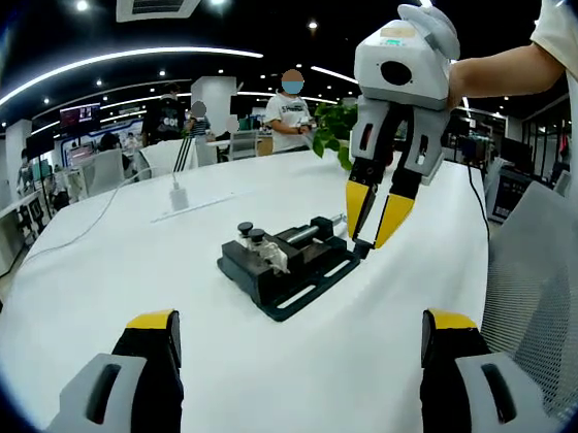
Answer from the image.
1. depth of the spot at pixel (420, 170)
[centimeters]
Roughly 14.7cm from the viewpoint.
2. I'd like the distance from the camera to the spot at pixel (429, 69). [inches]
Looks like 3.9in.
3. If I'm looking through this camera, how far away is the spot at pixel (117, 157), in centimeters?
I'd estimate 149.6cm.
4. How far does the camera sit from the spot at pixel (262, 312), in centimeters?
21.2cm, roughly.
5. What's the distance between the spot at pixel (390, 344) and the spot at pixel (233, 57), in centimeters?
Estimated: 523.7cm.
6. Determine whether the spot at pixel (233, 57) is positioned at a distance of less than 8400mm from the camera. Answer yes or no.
yes
